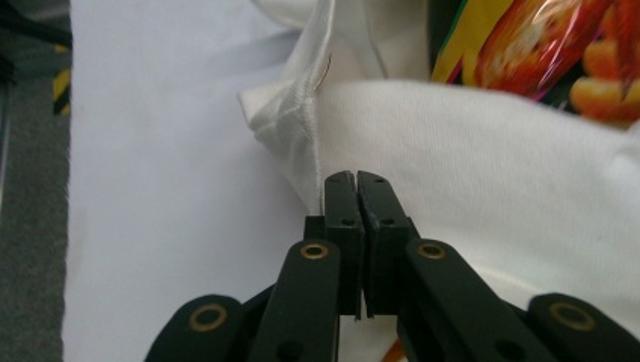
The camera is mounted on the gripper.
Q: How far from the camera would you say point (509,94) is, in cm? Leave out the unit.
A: 10.7
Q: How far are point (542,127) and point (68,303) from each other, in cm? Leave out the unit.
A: 20.8
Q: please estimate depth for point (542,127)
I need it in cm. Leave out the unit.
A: 10.9
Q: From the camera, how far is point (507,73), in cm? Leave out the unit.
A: 11.2
